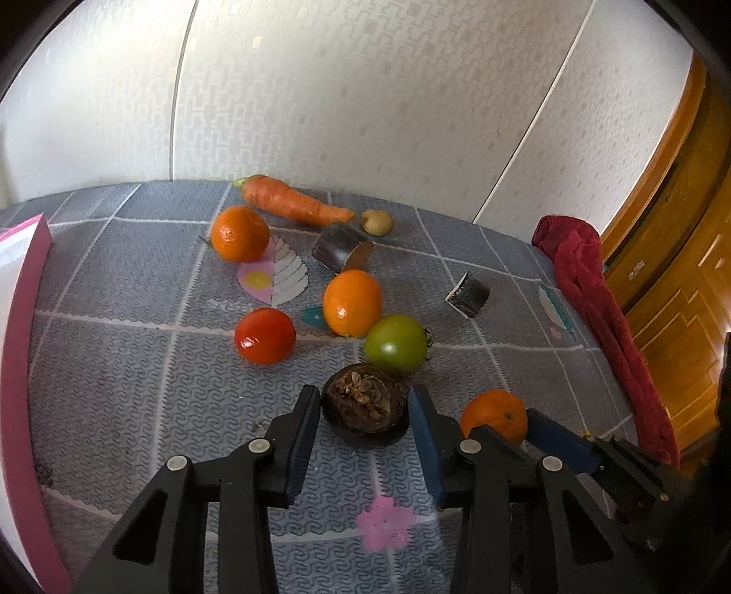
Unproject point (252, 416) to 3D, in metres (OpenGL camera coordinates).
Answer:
(-0.053, -0.046, -0.121)

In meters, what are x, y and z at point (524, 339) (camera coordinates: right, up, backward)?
(0.151, -0.019, -0.231)

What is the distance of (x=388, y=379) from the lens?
0.13 m

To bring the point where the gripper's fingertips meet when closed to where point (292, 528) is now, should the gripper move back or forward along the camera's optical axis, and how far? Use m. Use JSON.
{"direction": "back", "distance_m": 0.037}

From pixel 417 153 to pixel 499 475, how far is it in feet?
1.04

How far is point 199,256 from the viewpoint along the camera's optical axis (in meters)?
0.17

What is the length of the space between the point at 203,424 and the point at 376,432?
0.266 feet

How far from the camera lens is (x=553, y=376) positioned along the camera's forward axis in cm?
21.2

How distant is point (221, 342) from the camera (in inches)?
5.47

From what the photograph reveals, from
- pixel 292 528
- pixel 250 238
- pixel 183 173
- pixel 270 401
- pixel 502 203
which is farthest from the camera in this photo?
pixel 502 203

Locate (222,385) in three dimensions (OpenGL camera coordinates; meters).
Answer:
(-0.070, -0.033, -0.125)

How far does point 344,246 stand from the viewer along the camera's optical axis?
0.18m

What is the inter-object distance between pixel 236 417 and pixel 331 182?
0.26 meters

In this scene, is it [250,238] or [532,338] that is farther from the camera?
[532,338]

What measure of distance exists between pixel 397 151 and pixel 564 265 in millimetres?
300

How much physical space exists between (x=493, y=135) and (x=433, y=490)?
0.36m

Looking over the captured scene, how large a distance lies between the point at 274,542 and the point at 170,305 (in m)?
0.14

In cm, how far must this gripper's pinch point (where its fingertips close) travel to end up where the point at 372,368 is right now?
1.2

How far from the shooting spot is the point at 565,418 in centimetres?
18.5

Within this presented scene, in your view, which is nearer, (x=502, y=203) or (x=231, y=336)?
(x=231, y=336)

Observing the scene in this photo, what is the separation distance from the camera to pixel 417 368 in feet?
0.50

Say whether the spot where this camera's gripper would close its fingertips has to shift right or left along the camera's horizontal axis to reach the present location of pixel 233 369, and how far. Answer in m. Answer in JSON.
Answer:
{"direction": "left", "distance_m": 0.066}

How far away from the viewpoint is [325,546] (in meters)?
0.09

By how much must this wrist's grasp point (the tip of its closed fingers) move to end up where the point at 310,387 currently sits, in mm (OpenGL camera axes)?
(-23, 5, 12)

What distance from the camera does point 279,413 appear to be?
0.415 ft

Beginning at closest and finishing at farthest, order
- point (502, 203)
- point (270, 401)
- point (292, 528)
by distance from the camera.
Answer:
point (292, 528) < point (270, 401) < point (502, 203)
